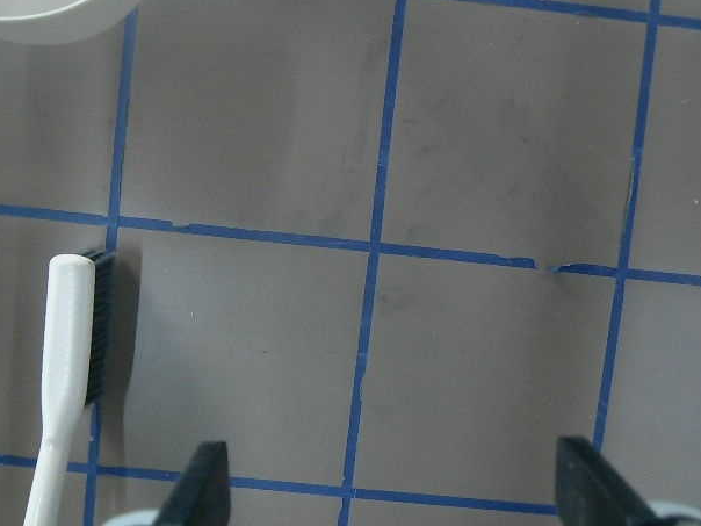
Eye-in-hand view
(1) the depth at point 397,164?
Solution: 19.7 inches
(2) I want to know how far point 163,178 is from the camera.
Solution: 19.5 inches
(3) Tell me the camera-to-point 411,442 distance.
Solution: 20.5 inches
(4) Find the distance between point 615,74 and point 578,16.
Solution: 2.5 inches
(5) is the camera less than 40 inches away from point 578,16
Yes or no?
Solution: yes
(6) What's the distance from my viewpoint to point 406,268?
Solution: 20.0 inches
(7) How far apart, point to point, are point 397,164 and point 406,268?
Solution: 3.9 inches
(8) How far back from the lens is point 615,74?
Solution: 19.5 inches
